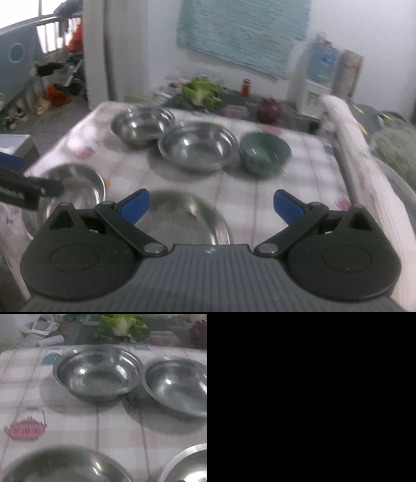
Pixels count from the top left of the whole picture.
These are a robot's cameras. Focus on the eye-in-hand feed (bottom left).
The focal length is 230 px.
<question>Where along the depth axis is the spot at (25, 314), counting from the camera?</question>
<answer>Close to 178 cm.</answer>
<question>Hey, which is nearer the camera, the spot at (54, 475) or the spot at (197, 318)?</question>
<answer>The closer one is the spot at (54, 475).</answer>
<question>please estimate depth for the pink-checked tabletop at (121, 432)</question>
<answer>Around 36 cm.</answer>
<question>So how far is the pink-checked tabletop at (121, 432) from the red cabbage at (204, 332)?</question>
<answer>They're about 49 cm apart.</answer>
<question>Judge whether the spot at (11, 325) lies more than 230 cm away from the camera. Yes or no?</question>
<answer>No</answer>
<question>How far into the scene is the red cabbage at (204, 332), counting from the camera?</question>
<answer>The red cabbage at (204, 332) sits about 66 cm away.</answer>
<question>What's the front-to-back distance from the spot at (77, 437) to the spot at (64, 332), relative to the camera?</question>
<answer>Estimated 138 cm.</answer>
<question>Need depth of the steel bowl at (185, 387) from the camera.</question>
<answer>I'd estimate 43 cm.</answer>
